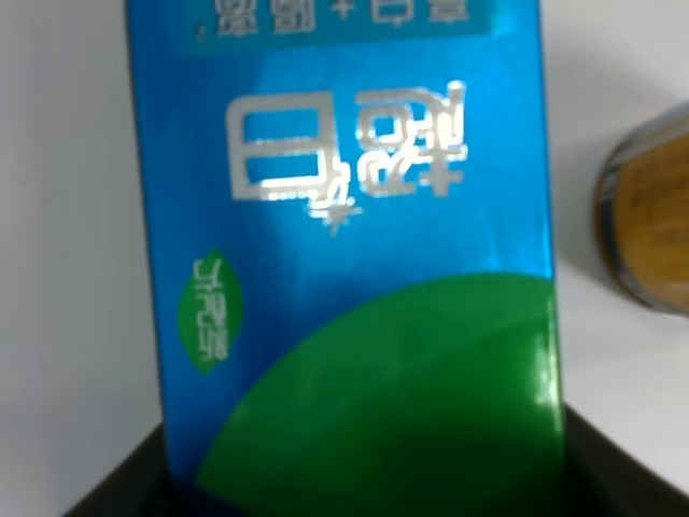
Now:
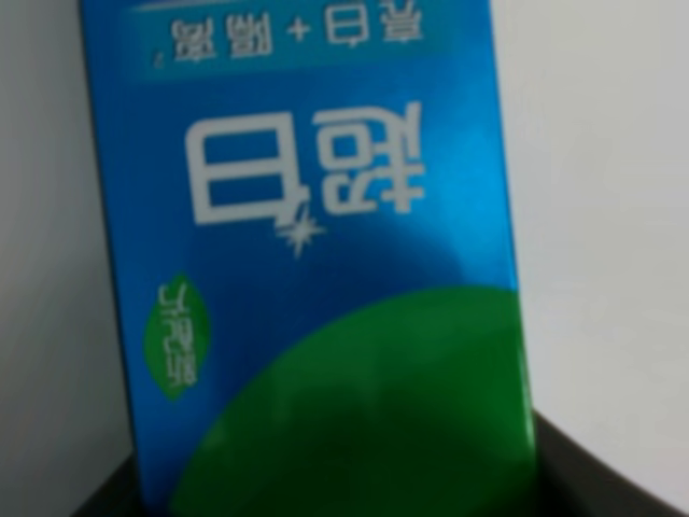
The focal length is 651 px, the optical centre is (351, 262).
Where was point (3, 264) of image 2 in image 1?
out of view
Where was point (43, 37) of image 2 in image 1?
out of view
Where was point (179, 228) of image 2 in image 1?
moved
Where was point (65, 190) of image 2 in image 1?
out of view
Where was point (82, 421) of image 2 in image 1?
out of view
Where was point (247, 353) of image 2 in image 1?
moved
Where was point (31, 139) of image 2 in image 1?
out of view
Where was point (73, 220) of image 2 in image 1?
out of view
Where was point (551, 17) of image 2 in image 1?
out of view
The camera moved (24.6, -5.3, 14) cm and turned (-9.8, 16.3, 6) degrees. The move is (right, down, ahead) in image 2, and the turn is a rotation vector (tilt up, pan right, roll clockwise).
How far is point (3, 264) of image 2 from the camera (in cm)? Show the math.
Same point in image 1: out of view, so can't triangulate
Estimated depth ≈ 12.3 cm
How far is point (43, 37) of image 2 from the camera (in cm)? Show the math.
Same point in image 1: out of view, so can't triangulate
Estimated depth ≈ 12.4 cm
